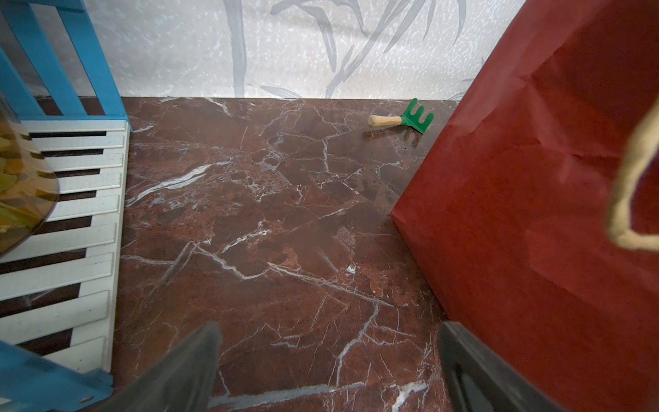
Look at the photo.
> Say the depth of point column 497, row 376. Use mm. No need to be exact.
64
> Would point column 367, row 236 be more than 200 millimetres from the camera in this shot?
yes
> Tell me how far into the scene point column 325, row 79 sits, measured from the camera. Use mm. No need to be exact.
523
> Can you measure point column 469, row 30 to point column 286, row 279 in mm? No need to be exact.
770
> Distance from camera to point column 469, row 30: does it exceed 1000 millimetres?
no
> I want to know how far point column 216, row 380 is from the camera. Use mm. No need to be exact.
173
